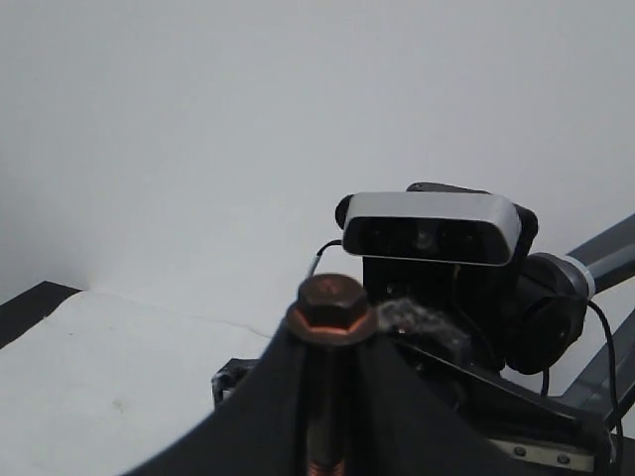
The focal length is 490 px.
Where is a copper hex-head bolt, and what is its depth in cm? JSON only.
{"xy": [331, 312], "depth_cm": 9.8}
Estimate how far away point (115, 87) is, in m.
0.611
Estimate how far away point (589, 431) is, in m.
0.183
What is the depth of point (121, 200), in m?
0.677
